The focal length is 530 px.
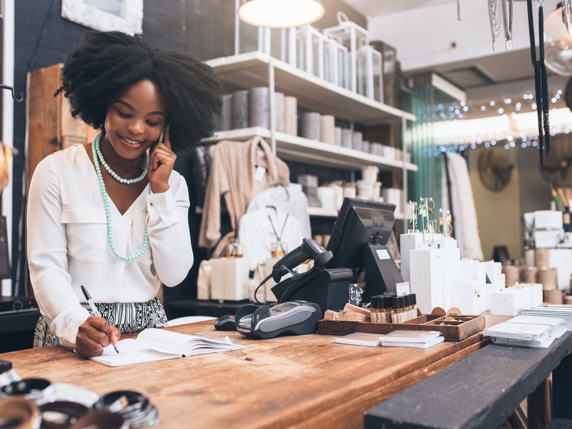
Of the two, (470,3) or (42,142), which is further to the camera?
(470,3)

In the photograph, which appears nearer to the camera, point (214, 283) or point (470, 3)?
point (214, 283)

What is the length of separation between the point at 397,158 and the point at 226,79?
216cm

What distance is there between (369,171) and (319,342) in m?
3.46

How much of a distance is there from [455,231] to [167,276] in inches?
177

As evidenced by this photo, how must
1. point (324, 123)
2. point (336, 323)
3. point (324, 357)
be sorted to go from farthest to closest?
1. point (324, 123)
2. point (336, 323)
3. point (324, 357)

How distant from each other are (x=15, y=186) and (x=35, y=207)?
138 centimetres

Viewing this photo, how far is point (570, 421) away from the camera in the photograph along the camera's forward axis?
1.89 m

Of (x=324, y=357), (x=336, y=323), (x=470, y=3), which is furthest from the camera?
(x=470, y=3)

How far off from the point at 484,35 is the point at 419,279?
4276 mm

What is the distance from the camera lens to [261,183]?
3258 mm

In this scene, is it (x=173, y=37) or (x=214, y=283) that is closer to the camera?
(x=214, y=283)

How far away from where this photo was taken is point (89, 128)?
256cm

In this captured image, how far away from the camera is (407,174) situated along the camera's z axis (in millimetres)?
5466

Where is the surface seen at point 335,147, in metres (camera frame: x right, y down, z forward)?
(0.38, -0.51, 4.00)

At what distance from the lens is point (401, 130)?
17.9ft

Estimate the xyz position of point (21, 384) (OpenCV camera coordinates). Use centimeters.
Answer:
(-38, 24, 75)

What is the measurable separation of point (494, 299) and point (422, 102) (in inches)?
161

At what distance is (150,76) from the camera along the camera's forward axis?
5.07 ft

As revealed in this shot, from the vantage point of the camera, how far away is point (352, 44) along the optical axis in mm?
4468

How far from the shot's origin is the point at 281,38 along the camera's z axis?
12.1ft

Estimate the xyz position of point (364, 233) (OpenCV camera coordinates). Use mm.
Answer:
(275, 69, 1853)

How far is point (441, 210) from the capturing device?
7.38 feet
